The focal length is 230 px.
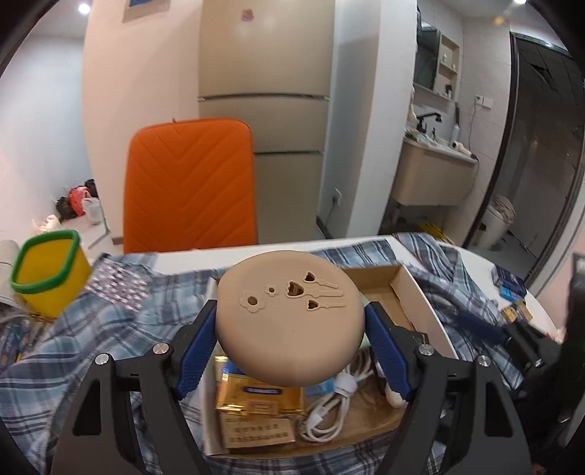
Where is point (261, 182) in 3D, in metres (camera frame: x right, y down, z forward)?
(-0.129, -0.261, 0.925)

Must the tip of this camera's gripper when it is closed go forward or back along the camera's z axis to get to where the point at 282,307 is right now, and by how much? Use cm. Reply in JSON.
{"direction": "back", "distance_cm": 2.6}

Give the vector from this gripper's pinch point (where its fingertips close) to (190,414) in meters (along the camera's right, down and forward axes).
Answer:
(-0.094, 0.124, 0.018)

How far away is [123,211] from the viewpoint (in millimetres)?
477

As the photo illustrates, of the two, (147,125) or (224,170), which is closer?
(224,170)

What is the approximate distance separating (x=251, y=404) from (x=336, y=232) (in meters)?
1.39

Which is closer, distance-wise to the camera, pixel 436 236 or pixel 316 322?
pixel 316 322

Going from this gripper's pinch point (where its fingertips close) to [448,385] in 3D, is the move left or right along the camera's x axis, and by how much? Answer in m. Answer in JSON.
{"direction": "right", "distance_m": 0.059}

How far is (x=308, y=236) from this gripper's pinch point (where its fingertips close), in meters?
1.05

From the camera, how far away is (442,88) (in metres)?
1.19

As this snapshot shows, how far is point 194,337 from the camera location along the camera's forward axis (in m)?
0.08

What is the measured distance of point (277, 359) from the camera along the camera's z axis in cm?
8.5

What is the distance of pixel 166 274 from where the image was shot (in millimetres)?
277

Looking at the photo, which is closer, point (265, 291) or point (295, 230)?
point (265, 291)

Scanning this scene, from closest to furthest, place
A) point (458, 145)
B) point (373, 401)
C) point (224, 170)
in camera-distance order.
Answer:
point (373, 401) < point (224, 170) < point (458, 145)

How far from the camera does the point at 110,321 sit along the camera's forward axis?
0.18m

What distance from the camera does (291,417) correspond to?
11.4cm

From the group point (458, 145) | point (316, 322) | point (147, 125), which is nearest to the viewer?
point (316, 322)

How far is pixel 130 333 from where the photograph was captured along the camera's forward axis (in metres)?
0.19

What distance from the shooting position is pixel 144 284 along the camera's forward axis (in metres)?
0.25

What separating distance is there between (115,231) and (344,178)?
172.8cm

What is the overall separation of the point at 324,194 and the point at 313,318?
5.051 ft

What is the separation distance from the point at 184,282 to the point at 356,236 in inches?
48.17

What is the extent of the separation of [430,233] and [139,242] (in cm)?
215.5

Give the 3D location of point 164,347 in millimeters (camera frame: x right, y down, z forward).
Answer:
(-50, 41, 72)

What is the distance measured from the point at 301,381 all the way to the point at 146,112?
1.50m

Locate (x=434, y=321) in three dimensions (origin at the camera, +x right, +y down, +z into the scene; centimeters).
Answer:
(16.0, 8.7, 20.4)
